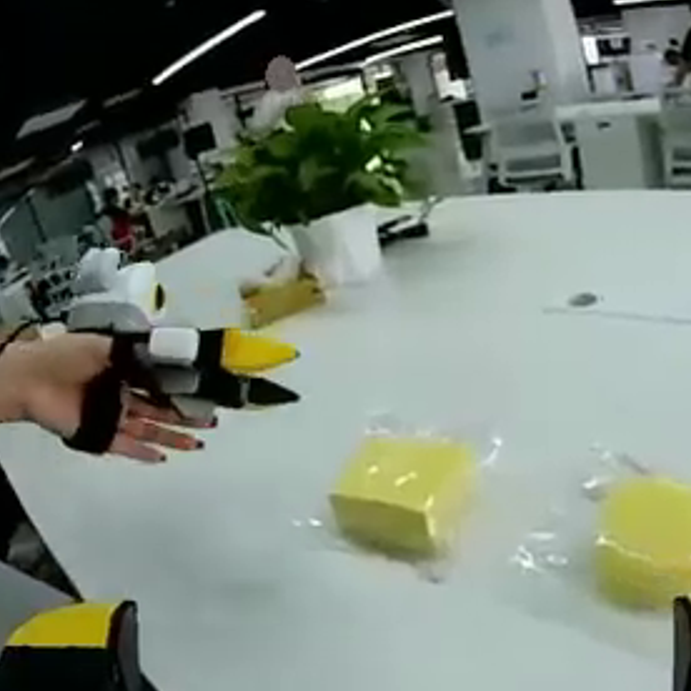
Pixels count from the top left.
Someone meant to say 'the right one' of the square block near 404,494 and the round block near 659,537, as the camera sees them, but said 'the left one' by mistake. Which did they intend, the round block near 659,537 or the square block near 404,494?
The round block

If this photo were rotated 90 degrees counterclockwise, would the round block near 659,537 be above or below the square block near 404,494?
Above

